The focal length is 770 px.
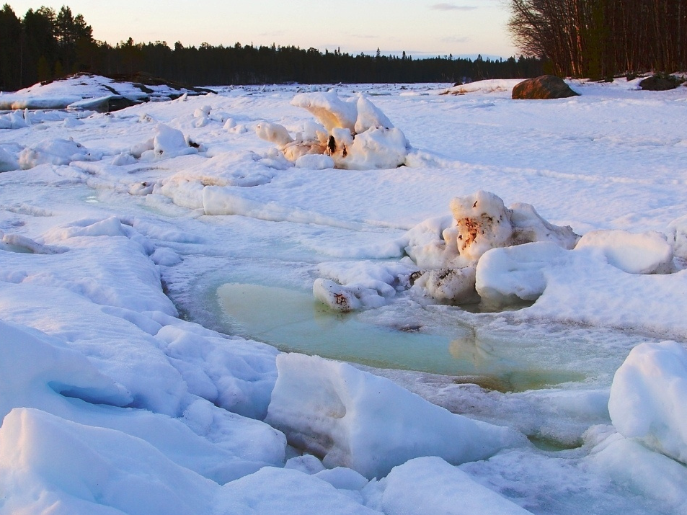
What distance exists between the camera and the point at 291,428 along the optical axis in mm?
3935

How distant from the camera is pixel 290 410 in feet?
13.1

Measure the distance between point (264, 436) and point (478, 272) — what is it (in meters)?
3.27

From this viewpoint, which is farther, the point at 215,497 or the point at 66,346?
the point at 66,346

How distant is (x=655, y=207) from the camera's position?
8.28 m

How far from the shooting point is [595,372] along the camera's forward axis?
15.9ft

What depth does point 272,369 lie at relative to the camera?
4.80 metres

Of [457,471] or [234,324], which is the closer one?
[457,471]

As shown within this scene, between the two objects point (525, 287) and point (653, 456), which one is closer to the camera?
point (653, 456)

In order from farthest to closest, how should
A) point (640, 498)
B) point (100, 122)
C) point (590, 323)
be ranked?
point (100, 122) > point (590, 323) > point (640, 498)

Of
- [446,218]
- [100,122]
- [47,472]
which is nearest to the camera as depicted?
[47,472]

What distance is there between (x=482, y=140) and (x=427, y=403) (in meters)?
10.4

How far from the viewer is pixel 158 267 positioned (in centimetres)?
772

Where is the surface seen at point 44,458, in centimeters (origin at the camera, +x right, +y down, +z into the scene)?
(-92, 62, 233)

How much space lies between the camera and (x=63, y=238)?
8.16 meters

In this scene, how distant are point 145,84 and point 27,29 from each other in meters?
26.0

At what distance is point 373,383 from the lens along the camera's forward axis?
364 cm

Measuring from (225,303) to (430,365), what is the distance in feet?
7.36

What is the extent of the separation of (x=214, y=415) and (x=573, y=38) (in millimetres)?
30598

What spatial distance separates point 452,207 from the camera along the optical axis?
282 inches

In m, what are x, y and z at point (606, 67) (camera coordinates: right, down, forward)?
(10.13, -7.30, 30.25)

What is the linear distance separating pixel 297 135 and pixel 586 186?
20.3ft

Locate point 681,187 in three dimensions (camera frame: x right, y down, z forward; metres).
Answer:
(3.90, -0.80, 9.00)
